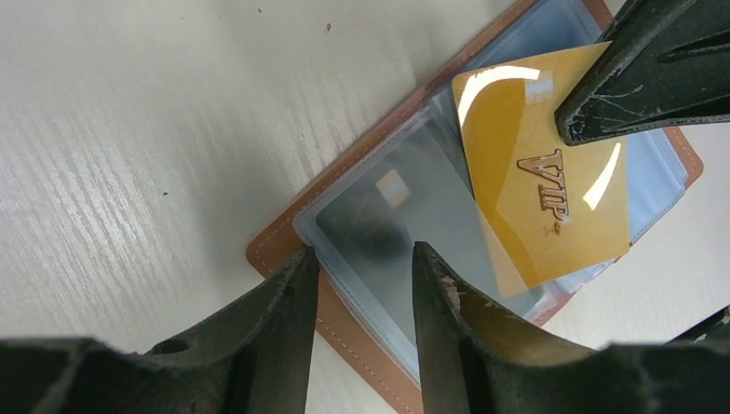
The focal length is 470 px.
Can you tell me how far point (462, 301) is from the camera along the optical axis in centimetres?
9.5

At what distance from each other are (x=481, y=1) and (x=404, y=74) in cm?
3.9

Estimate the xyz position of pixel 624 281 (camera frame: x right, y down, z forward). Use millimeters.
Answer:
(111, 32, 199)

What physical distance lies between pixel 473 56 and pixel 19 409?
158mm

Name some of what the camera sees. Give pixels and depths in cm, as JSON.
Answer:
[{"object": "flat reddish-brown leather-like card holder", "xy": [390, 207], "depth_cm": 15.9}, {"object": "white table", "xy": [67, 97], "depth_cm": 12.8}]

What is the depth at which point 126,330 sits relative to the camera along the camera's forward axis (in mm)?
141

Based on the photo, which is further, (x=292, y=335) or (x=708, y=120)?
(x=708, y=120)

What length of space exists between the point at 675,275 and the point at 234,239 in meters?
0.191

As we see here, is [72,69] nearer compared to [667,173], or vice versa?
[72,69]

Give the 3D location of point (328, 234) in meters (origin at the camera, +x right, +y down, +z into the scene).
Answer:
(-0.012, 0.009, 0.154)

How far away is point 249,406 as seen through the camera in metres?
0.064

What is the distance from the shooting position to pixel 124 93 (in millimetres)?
132

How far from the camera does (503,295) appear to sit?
0.572ft

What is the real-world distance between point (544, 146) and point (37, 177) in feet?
0.504

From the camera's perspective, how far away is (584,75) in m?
0.140

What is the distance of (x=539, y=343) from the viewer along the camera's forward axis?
72 mm

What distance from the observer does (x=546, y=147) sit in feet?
0.508

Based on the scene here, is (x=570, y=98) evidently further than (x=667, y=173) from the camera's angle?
No
